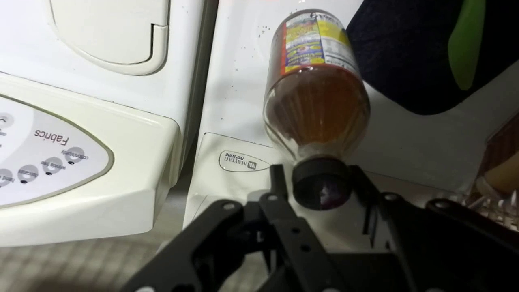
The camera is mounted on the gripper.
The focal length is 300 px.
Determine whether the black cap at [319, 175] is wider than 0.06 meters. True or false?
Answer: false
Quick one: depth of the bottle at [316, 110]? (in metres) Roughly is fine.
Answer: 0.18
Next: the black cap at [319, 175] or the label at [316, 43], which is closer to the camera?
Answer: black cap
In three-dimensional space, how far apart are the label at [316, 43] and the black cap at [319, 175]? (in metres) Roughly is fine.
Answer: 0.11
